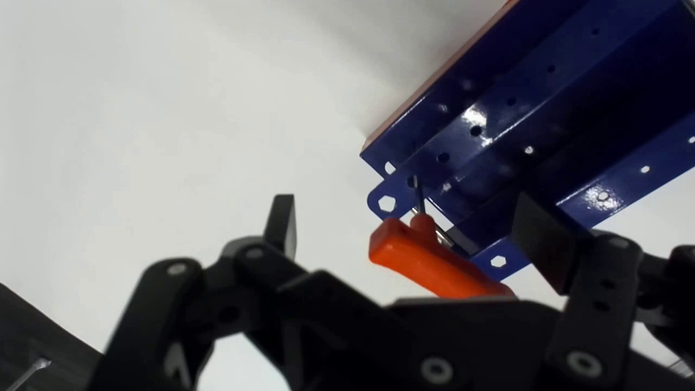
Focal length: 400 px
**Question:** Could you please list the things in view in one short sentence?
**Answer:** A black gripper, an orange object, and a dark blue metal piece with holes are in view on a white surface.

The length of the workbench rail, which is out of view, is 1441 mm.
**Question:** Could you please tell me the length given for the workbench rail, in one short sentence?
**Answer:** The workbench rail is 1441 mm long.

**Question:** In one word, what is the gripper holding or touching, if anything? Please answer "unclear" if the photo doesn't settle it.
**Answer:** Unclear

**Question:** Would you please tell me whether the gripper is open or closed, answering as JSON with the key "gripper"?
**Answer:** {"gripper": "open"}

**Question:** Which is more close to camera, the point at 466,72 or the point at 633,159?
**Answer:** The point at 633,159.

